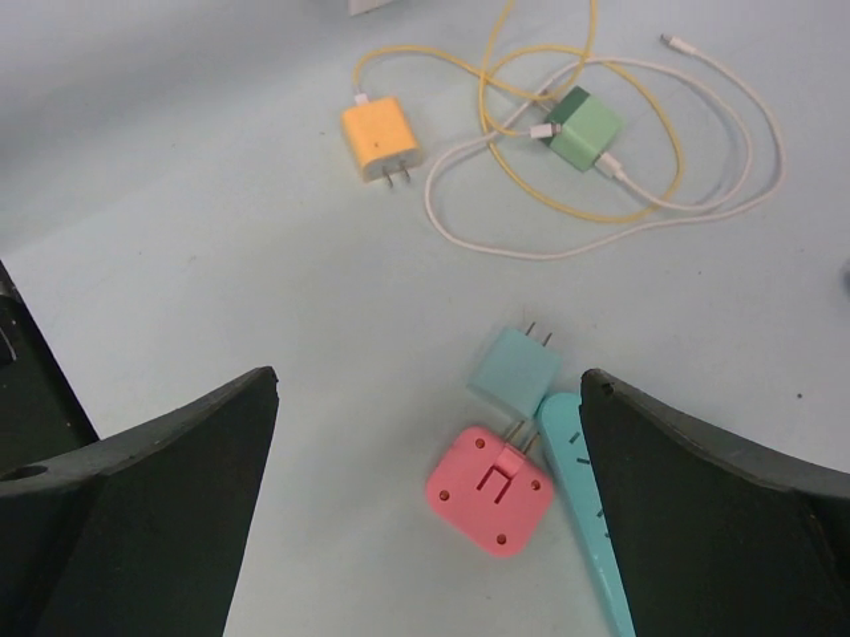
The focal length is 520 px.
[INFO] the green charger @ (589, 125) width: 5 cm.
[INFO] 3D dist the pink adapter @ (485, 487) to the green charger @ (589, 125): 25 cm.
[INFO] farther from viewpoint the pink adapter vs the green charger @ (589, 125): The green charger.
